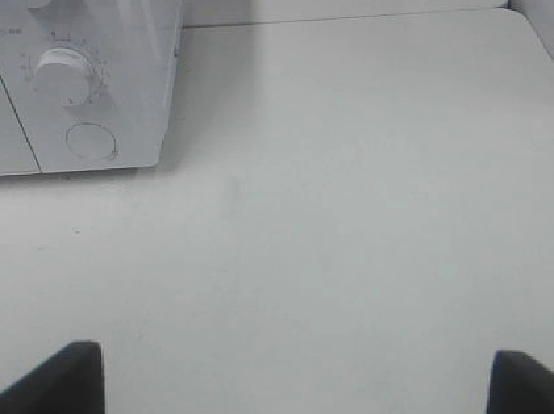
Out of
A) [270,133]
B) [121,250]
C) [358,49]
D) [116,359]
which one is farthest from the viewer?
[358,49]

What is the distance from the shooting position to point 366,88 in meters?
0.606

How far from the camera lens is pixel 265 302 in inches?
17.34

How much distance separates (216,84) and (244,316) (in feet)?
0.878

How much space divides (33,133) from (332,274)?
0.241 meters

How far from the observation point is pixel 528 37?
25.68 inches

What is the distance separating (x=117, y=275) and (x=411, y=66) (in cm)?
34.2

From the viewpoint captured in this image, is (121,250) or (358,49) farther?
(358,49)

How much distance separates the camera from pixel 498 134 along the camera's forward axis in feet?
1.804

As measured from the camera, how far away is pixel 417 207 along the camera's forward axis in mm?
495

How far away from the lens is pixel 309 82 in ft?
2.029

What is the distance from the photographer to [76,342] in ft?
1.403

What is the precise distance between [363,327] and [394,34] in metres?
0.359

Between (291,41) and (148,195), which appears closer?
(148,195)

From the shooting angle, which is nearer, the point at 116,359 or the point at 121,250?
the point at 116,359

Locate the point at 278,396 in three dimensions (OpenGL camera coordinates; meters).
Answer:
(0.001, -0.113, -0.391)

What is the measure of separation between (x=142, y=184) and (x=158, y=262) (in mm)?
85

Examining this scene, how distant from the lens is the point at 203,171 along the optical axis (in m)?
0.537

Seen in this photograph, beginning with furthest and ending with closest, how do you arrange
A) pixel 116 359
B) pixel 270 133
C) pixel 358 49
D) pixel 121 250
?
1. pixel 358 49
2. pixel 270 133
3. pixel 121 250
4. pixel 116 359

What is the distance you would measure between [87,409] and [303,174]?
0.423 meters

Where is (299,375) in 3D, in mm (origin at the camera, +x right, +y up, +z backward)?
(14, -103, -400)

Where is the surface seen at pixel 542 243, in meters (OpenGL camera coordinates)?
(0.189, -0.026, -0.463)

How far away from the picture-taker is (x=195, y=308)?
17.35 inches
